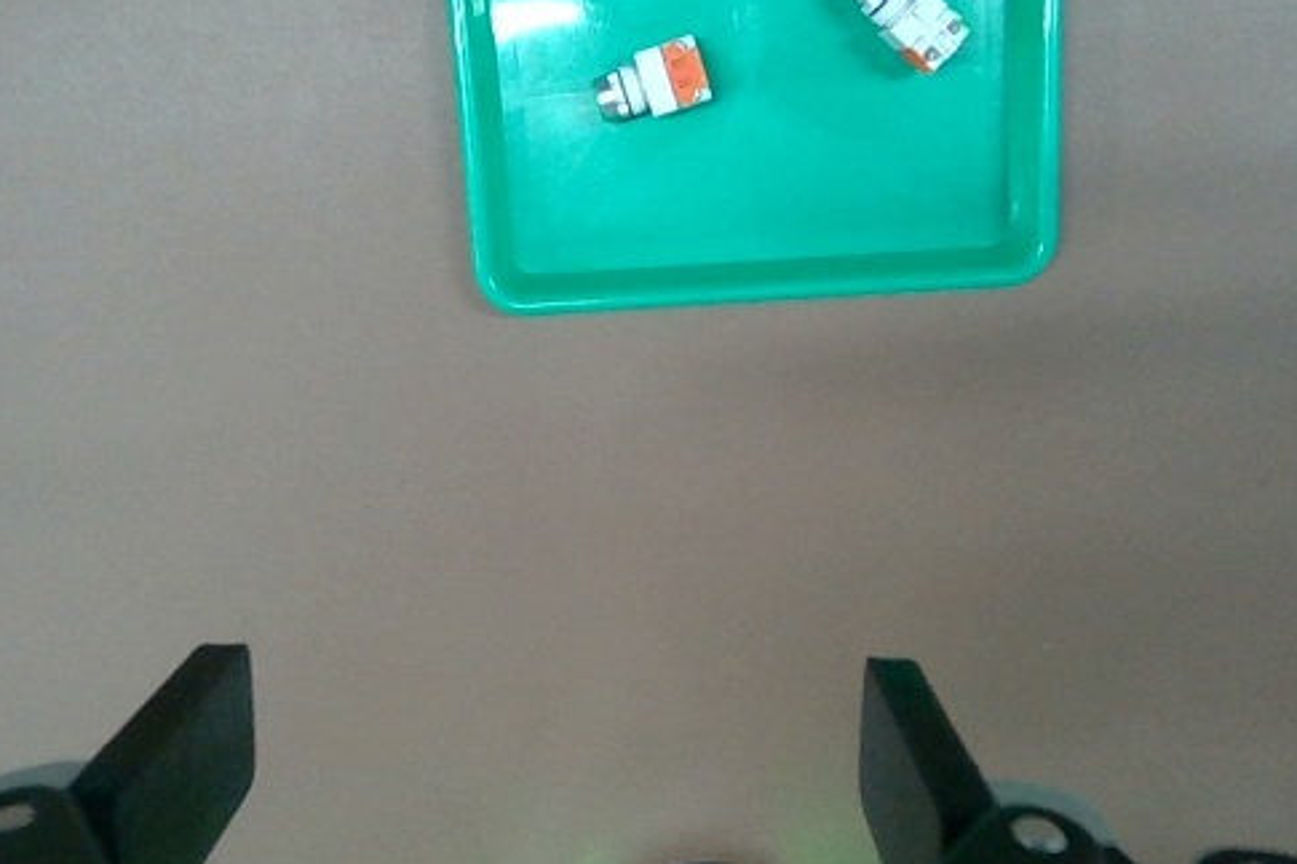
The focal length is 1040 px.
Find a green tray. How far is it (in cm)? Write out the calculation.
Position in the image: (838, 169)
Edges: (460, 96), (1057, 47)
Apparent size = √((1057 - 460)² + (96 - 47)²) = 599 px
Real size ≈ 33.1 cm
Depth = focal length · real size / apparent size = 1040 · 33.1 / 599 = 57.5 cm
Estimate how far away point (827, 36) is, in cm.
59.2
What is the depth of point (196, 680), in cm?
13.6
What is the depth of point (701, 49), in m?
0.60
